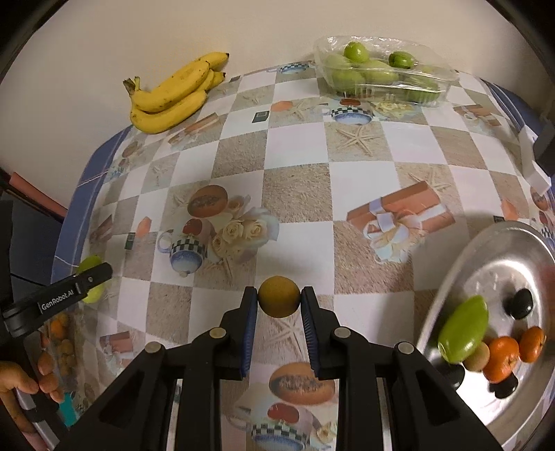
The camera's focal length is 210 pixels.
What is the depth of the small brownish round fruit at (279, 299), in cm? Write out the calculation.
True span ≈ 2.5 cm
Opposite edges: (279, 275), (279, 318)
Span in pixels = 318 - 275 = 43 px
Distance from the camera = focal length · true span / span in pixels = 210 · 2.5 / 43 = 12.2 cm
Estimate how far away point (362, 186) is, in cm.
17.8
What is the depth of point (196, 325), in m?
0.18
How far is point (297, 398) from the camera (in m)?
0.14
